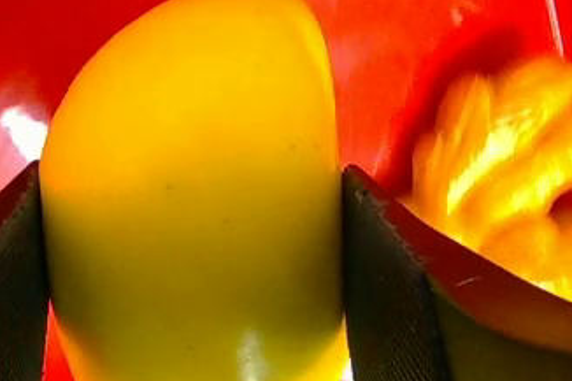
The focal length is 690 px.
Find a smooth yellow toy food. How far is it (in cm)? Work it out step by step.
Location: (188, 167)
Edges: (48, 253), (340, 228)
Size in pixels = sqrt((340 - 48)^2 + (253 - 228)^2) = 293 px
Physical size: about 5.4 cm
Distance from the camera = focal length * physical size / size in pixels = 690 * 5.4 / 293 = 12.7 cm
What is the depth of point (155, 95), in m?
0.12
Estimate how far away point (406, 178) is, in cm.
22.1
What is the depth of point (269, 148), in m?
0.12
